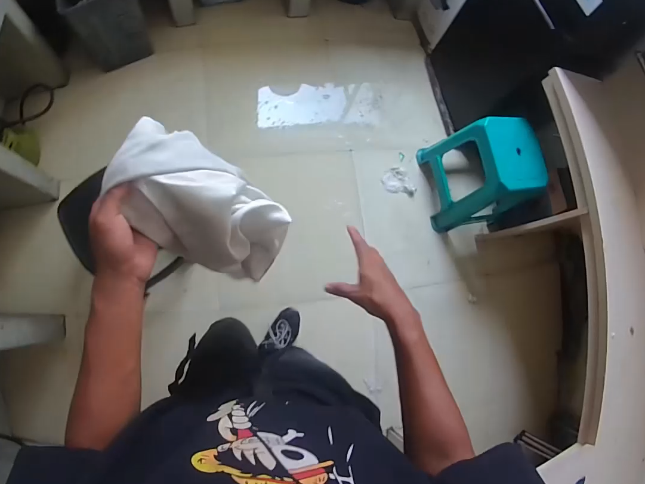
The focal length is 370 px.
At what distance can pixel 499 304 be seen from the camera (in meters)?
1.573

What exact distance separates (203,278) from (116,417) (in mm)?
1209

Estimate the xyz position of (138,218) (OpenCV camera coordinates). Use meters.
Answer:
(-0.198, -0.025, 0.361)

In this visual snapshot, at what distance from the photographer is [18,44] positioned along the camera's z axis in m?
0.985

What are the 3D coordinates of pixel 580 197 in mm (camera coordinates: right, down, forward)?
(836, -127, 947)

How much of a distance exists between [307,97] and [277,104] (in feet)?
0.442

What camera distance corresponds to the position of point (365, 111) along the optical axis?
159.1 centimetres

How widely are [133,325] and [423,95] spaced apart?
167.5 cm

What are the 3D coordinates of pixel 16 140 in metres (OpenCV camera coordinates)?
(-1.239, -0.428, 1.077)

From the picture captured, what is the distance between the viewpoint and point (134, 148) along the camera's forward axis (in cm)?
33.6

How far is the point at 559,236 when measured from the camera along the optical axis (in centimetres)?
153.1

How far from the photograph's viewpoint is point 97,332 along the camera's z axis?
1.020 feet

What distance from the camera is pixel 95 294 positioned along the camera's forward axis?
12.49 inches

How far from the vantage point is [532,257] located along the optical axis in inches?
62.21

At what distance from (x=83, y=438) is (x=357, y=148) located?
1.481 m

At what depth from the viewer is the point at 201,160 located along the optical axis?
15.26 inches
